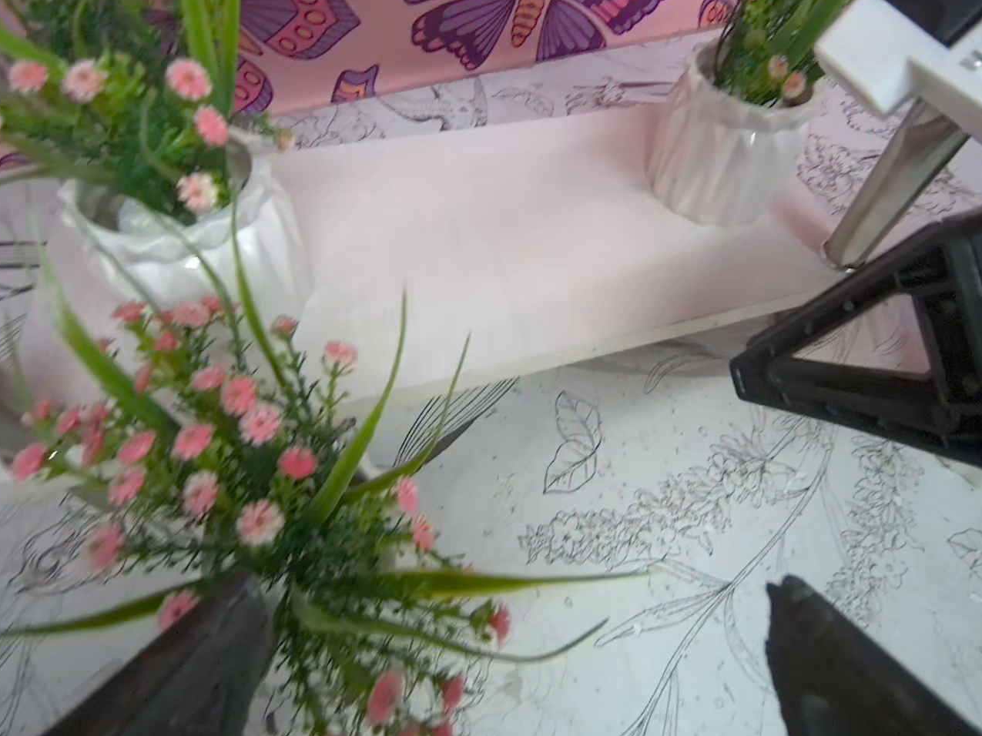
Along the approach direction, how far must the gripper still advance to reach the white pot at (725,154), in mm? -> Along the tool axis, the white pot at (725,154) sits beyond the tool tip by 260 mm.
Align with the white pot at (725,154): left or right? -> To reach the white pot at (725,154), the hand has to go right.
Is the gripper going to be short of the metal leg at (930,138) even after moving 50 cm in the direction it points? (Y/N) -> N.
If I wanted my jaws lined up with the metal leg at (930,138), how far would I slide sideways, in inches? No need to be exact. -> Measured left/right from the fingertips, the metal leg at (930,138) sits 9 in to the right.
